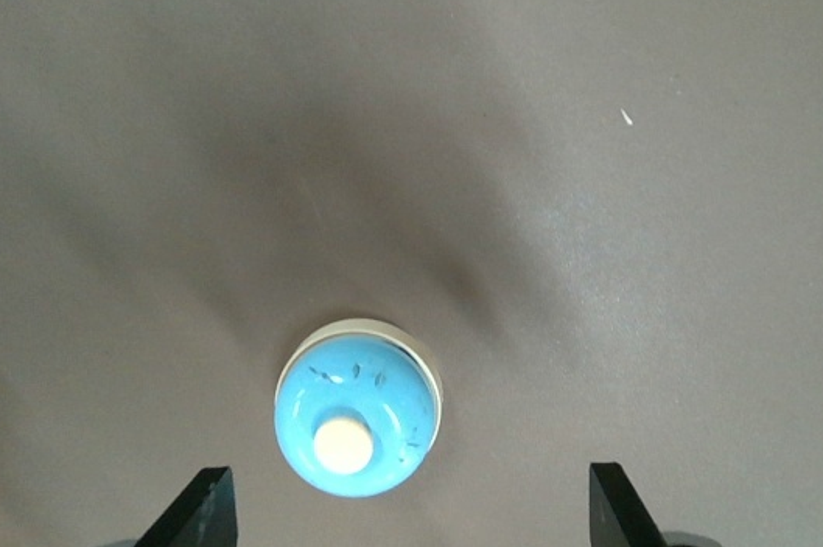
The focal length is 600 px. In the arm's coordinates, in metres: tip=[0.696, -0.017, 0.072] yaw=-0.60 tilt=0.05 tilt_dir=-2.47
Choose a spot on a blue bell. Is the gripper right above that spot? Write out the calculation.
Blue bell: at (358, 412)
Spot straight below the gripper: (420, 407)
Error right in the image ≈ -0.020 m
Error up in the image ≈ 0.002 m
Image right, in the arm's axes = (cos(yaw), sin(yaw)) = (cos(-0.60), sin(-0.60)) = (0.825, -0.565)
Image up, in the arm's axes = (-sin(yaw), cos(yaw)) = (0.565, 0.825)
Move = error right × image right + error up × image up = -0.020 × (0.825, -0.565) + 0.002 × (0.565, 0.825) = (-0.015, 0.013) m
Target = tip + move = (0.696, -0.017) + (-0.015, 0.013) = (0.681, -0.004) m
Length of the move = √((-0.015)² + 0.013²) = 0.01985 m
Lined up (within 0.02 m)? 0.01985 < 0.02, so yes
